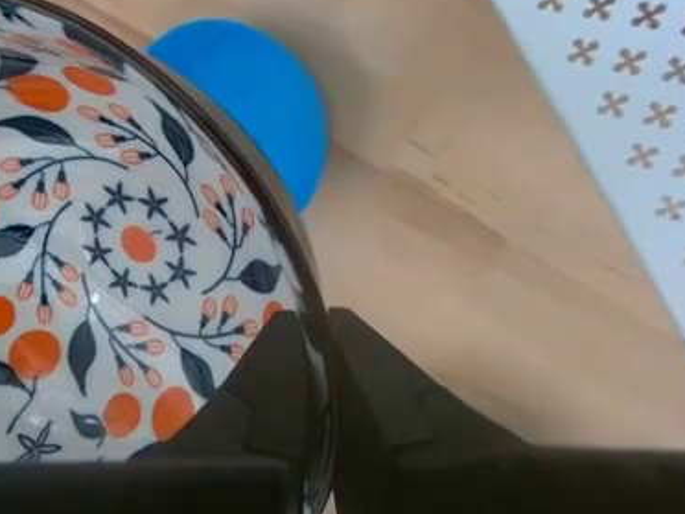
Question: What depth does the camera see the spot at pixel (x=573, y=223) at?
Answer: approx. 31.7 cm

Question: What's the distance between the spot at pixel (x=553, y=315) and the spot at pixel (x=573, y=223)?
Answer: approx. 5.2 cm

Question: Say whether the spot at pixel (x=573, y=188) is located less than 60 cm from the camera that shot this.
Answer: yes

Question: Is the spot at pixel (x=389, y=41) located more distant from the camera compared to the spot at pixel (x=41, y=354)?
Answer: yes

